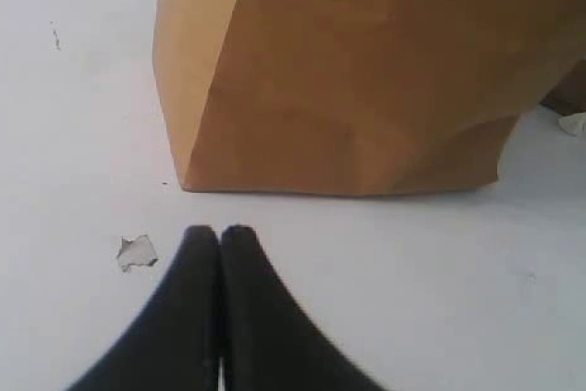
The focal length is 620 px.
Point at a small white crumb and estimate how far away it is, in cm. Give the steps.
Pixel: (137, 251)
Edges: (117, 257), (154, 248)
Size in pixels = √((154 − 117)² + (257 − 248)²) = 38 px
Actual size ≈ 2.0 cm
Depth = focal length × actual size ÷ size in pixels = 620 × 2.0 ÷ 38 = 32.6 cm
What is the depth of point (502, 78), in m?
0.346
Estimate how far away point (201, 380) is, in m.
0.070
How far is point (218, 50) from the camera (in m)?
0.322
